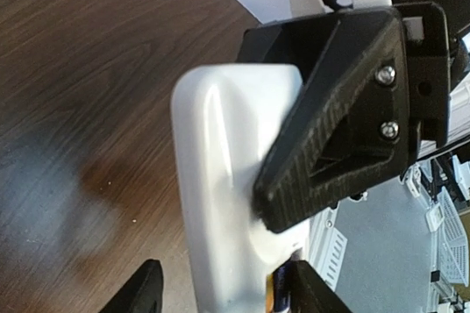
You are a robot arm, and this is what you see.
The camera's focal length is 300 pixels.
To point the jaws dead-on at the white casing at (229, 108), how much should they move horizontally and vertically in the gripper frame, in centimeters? 0.0 cm to the right, 6.2 cm up
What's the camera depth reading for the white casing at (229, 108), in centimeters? 6.7 cm
